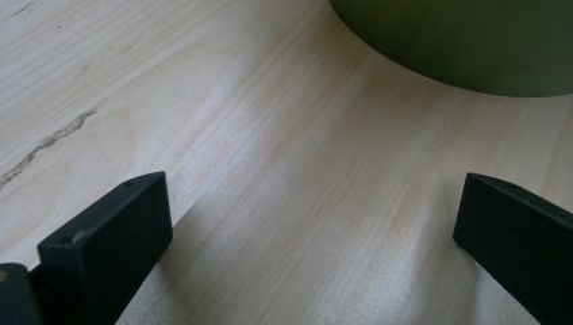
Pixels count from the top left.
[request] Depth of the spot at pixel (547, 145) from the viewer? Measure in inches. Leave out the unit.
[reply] 4.5
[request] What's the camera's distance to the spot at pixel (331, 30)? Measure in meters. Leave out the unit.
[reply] 0.142
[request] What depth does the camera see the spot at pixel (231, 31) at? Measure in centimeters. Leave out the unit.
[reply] 14.1
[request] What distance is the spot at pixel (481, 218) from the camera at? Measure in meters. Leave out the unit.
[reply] 0.077
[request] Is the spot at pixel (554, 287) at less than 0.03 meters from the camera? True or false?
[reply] False
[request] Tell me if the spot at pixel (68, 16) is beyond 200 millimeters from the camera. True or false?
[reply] False
